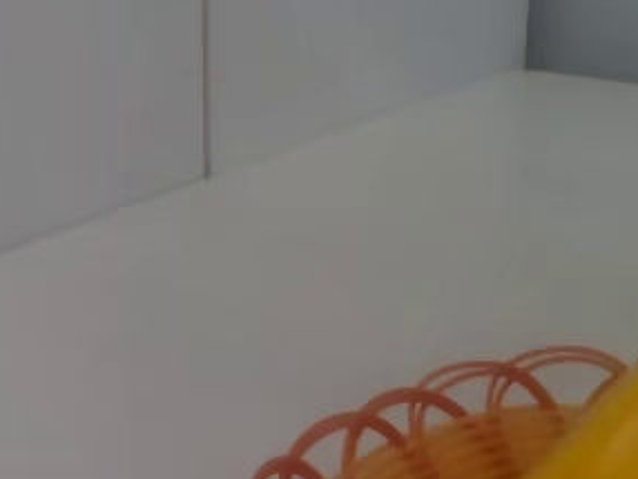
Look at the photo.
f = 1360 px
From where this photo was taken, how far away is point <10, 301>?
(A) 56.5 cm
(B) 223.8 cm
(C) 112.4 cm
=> A
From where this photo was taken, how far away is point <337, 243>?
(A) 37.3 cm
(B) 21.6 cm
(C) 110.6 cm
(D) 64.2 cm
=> D
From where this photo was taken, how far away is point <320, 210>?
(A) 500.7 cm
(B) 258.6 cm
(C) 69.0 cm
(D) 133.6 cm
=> C
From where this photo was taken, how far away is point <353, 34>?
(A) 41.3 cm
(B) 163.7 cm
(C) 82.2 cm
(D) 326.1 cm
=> C
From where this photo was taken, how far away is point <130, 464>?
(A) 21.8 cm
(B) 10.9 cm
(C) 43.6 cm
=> C
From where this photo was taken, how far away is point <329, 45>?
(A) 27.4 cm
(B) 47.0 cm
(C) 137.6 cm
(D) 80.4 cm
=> D
